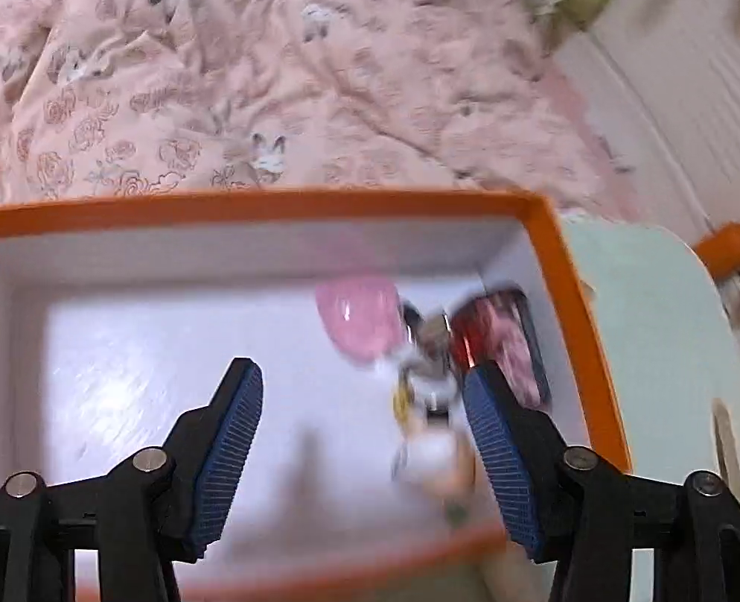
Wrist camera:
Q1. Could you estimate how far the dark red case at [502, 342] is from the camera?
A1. 7.2in.

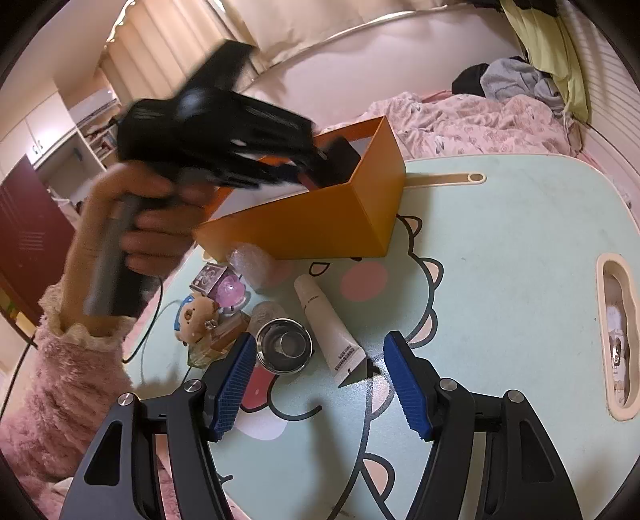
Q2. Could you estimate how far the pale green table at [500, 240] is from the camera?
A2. 5.3in.

